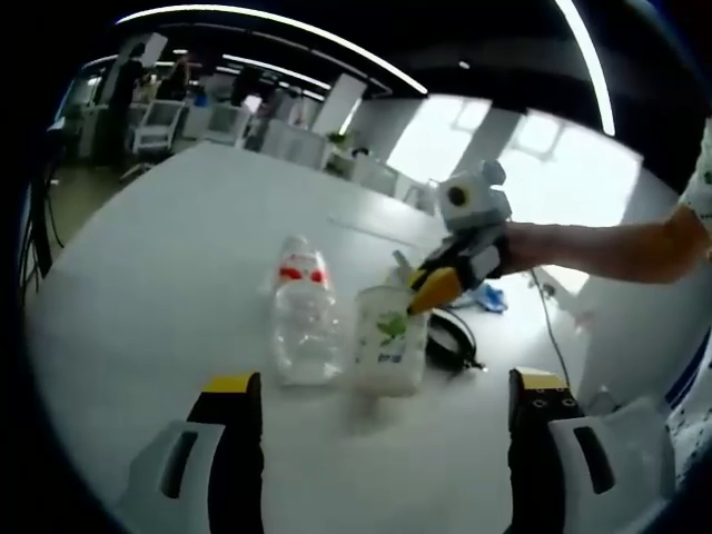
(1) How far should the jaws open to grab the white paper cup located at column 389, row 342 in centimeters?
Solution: About 5.9 centimeters.
